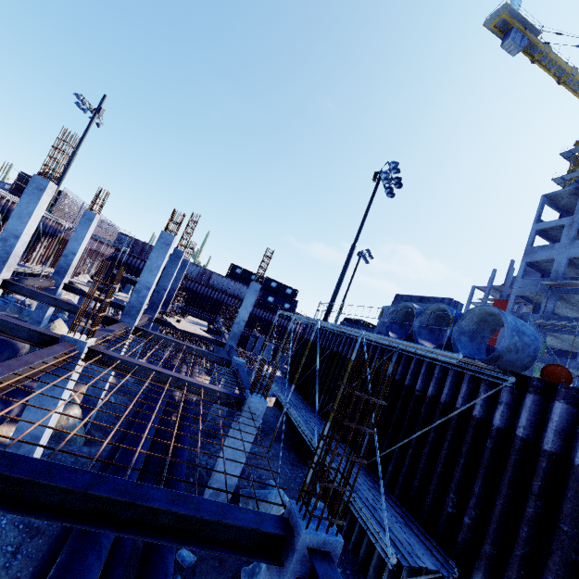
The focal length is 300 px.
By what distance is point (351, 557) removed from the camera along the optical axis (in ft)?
28.0

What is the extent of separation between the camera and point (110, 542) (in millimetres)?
5164

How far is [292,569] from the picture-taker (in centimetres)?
363

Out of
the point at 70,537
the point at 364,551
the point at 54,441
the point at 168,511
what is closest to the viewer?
the point at 168,511

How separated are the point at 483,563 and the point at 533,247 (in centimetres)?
3781

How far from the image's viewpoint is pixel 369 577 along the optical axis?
7778mm

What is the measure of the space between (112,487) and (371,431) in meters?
3.16

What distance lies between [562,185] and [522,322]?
54.8 meters

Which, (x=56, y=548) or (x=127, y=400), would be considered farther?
(x=127, y=400)

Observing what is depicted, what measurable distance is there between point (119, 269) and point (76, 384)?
10668mm

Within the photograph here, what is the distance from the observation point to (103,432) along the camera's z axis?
1318 cm

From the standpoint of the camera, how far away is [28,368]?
224 inches

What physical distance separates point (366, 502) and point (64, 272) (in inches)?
691

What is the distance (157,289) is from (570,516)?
17.7 metres

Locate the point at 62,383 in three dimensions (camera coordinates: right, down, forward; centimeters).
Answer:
(-560, 231, 728)

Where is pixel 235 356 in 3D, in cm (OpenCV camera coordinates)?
(-274, 339, 1501)

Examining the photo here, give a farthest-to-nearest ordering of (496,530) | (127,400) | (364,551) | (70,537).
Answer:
(127,400)
(364,551)
(496,530)
(70,537)

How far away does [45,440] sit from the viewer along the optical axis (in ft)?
24.7

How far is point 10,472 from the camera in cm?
300

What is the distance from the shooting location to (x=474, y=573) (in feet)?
18.8

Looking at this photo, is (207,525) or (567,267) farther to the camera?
(567,267)

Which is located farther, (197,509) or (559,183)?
(559,183)

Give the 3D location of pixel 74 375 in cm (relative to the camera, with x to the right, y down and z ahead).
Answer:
(-549, 221, 755)
